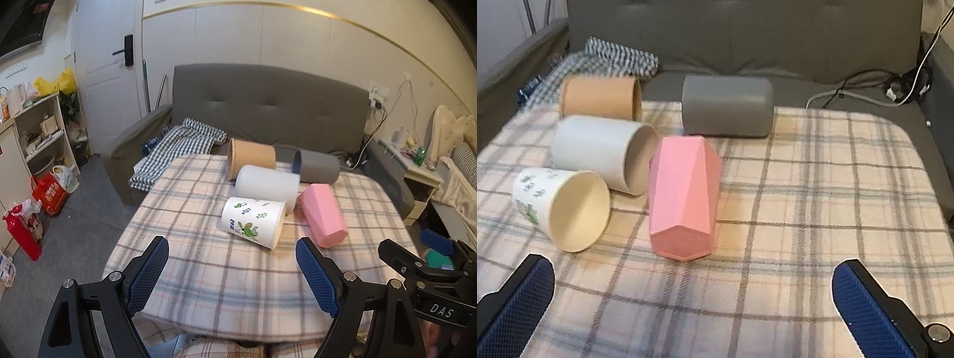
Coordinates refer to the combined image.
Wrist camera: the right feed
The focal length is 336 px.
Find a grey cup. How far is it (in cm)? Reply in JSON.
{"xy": [727, 106], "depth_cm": 36.5}
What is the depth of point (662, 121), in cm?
44.4
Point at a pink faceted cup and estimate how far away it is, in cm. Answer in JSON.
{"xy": [684, 196], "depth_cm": 25.6}
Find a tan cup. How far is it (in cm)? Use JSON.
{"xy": [600, 97], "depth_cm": 37.0}
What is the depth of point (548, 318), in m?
0.231
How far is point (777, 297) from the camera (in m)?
0.237
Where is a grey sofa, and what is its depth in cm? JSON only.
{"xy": [749, 14], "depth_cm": 89.5}
